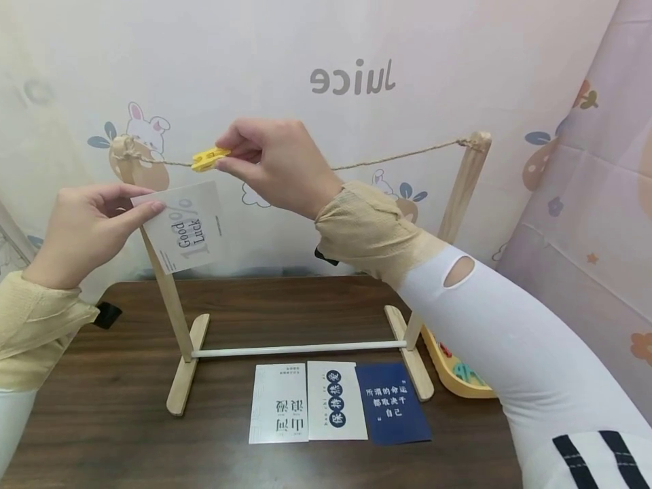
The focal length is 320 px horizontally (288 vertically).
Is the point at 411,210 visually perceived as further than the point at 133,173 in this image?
Yes

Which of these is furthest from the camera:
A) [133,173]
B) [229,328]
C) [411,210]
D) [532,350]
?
[411,210]

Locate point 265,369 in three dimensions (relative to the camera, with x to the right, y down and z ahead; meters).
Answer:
(-0.114, 0.261, 0.589)

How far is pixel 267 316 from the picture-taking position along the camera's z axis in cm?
70.3

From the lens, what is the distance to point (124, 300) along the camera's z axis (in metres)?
0.736

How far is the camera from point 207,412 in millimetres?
519

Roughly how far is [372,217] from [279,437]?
0.444 meters

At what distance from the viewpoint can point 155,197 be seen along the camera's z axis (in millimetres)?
339

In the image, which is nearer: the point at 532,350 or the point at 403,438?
the point at 532,350

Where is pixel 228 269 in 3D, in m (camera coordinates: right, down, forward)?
(-0.265, 0.074, 0.844)

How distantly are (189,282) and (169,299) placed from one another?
0.338 m

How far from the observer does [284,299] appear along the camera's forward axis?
0.750 metres

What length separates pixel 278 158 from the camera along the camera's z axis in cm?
26.5

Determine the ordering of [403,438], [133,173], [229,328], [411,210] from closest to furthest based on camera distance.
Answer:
[133,173] < [403,438] < [229,328] < [411,210]

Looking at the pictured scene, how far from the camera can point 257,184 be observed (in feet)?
0.934

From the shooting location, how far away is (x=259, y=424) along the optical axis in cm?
50.8

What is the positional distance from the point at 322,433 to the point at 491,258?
59.6 cm

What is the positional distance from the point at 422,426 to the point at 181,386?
412 millimetres

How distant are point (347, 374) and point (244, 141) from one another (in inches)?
19.16

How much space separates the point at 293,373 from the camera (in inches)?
23.03

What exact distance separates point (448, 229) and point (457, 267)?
0.192 metres

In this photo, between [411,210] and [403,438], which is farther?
[411,210]

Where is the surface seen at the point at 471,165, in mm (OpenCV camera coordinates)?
(168, -101, 380)
